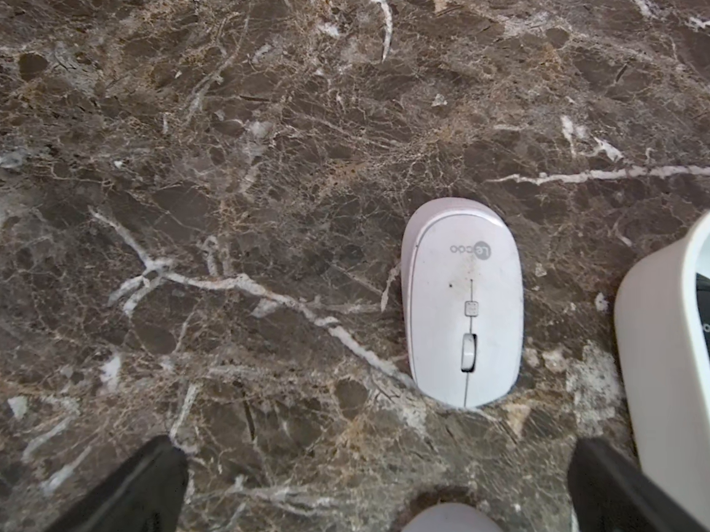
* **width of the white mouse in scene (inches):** 2.3
